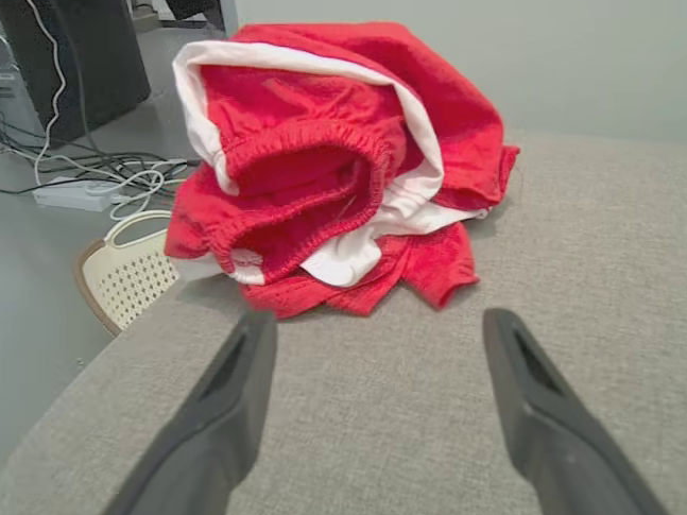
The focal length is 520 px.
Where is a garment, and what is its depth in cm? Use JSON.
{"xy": [345, 135], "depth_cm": 24.6}
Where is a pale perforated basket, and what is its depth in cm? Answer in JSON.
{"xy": [123, 273], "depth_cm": 74.7}
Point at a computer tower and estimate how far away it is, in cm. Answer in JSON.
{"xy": [5, 45], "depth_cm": 112.1}
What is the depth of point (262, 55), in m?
0.268
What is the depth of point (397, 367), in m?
0.237
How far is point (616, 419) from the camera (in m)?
0.206
